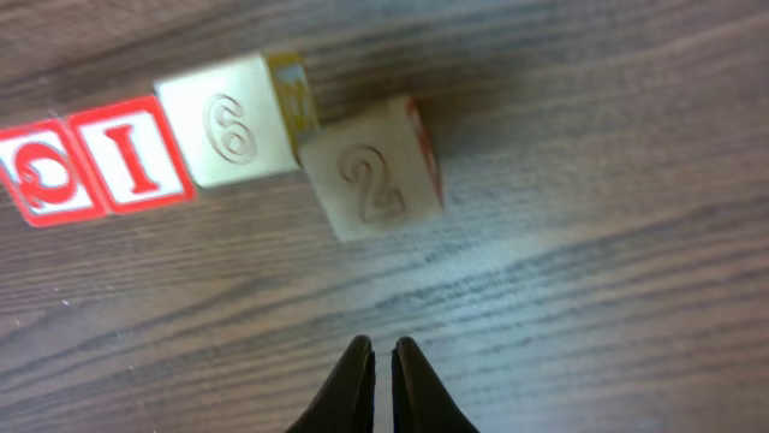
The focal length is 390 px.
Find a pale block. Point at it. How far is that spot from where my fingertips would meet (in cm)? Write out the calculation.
Where the fingertips would meet: at (380, 358), depth ≈ 9.5 cm
Pale block: at (369, 164), depth ≈ 9.9 cm
Ahead = object depth - fingertip depth = 9.9 - 9.5 = 0.4 cm
Right of the fingertips ≈ -0.3 cm
Down from the fingertips ≈ -4.8 cm
Straight-line distance = √(ahead² + right² + down²) = √(0.4² + (-0.3)² + (-4.8)²) = 4.8 cm
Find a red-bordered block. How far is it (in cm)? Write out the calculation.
Location: (126, 142)
Opposite edges: (111, 106), (154, 208)
Apparent size = √((154 - 111)² + (208 - 106)²) = 111 px
Actual size ≈ 2.9 cm
Depth = focal length × actual size / apparent size = 390 × 2.9 / 111 = 10.2 cm
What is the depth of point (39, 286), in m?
0.171
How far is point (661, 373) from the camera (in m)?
0.148
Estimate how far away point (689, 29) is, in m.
0.104
